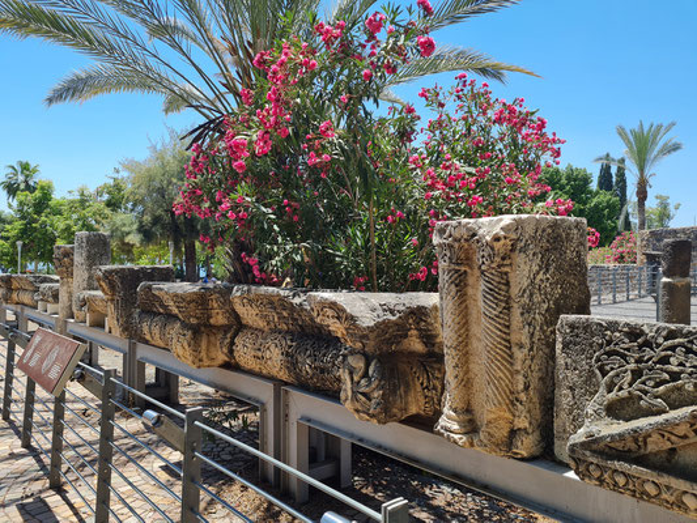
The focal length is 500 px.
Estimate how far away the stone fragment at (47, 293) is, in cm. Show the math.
Opposite edges: (38, 293), (58, 293)
Real size ≈ 25.0 cm
Size in the image = 58 - 38 = 20 px
Depth = focal length * real size / size in the image = 500 * 25.0 / 20 = 625.0 cm
